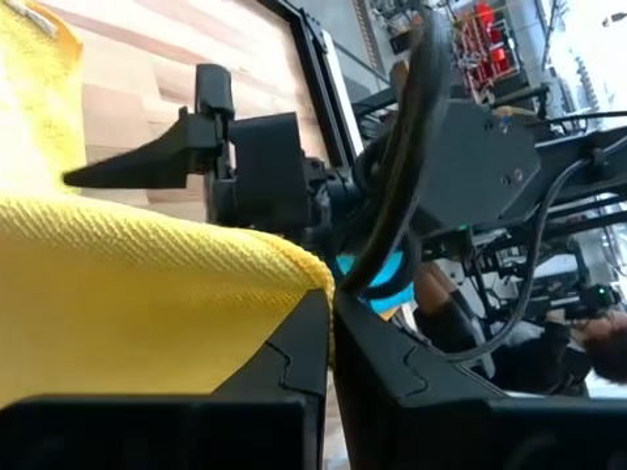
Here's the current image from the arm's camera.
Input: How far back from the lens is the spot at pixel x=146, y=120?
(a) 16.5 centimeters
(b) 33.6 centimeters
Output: (b)
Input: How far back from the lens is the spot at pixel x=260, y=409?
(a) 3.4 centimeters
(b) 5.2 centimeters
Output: (a)
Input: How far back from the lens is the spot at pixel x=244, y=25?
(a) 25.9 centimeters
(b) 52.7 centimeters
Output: (b)
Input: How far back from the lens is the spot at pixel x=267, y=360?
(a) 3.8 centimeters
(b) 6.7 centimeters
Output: (b)
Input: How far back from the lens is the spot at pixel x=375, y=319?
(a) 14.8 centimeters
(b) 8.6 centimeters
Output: (b)
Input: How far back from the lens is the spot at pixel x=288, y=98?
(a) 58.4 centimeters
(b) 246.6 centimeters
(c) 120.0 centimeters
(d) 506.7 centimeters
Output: (a)
